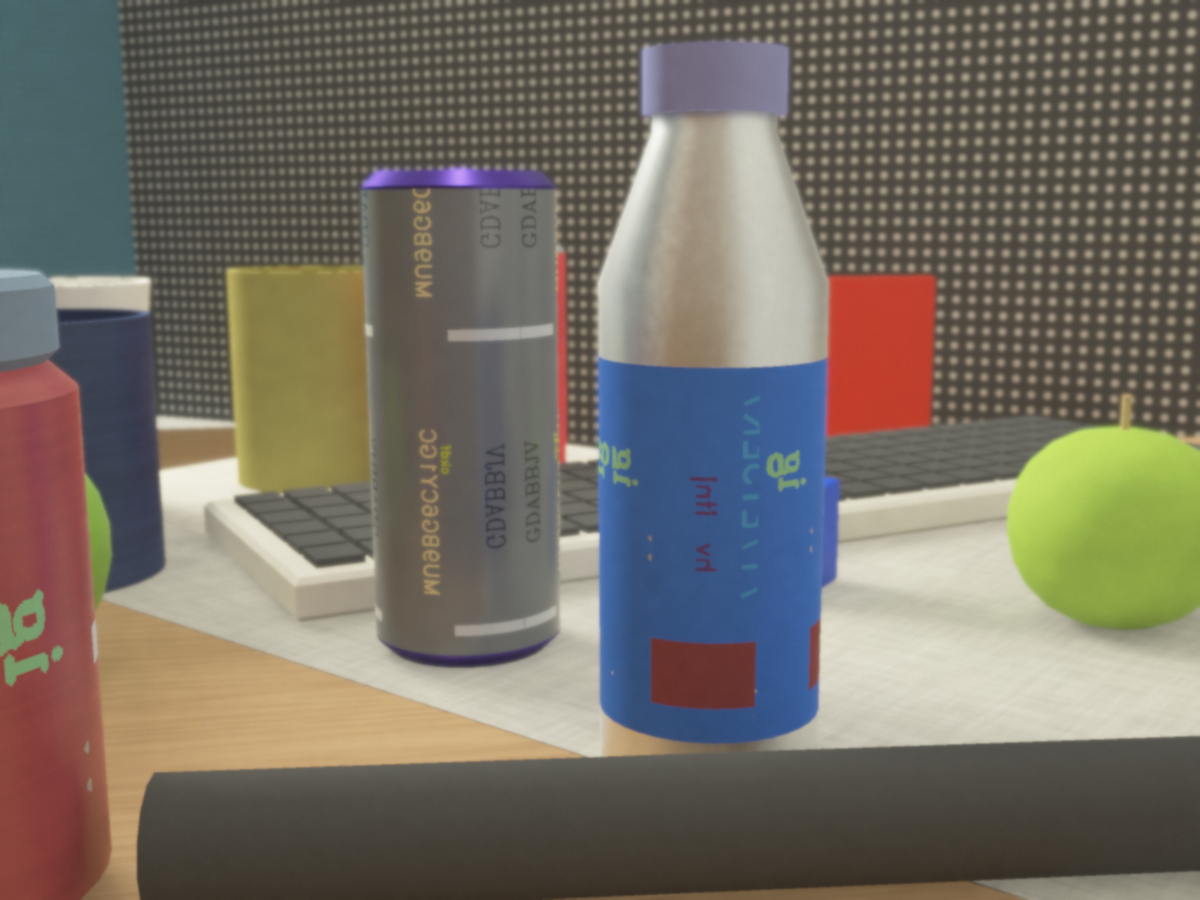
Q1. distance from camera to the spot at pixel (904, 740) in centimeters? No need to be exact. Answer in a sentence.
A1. The picture puts the spot at pixel (904, 740) at a depth of 32 cm.

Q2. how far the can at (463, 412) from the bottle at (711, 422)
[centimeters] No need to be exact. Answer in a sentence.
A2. A straight line from the can at (463, 412) to the bottle at (711, 422) would be 10 cm long.

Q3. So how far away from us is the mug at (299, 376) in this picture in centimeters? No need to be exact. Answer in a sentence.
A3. Along the camera's viewing axis, the mug at (299, 376) is 59 cm out.

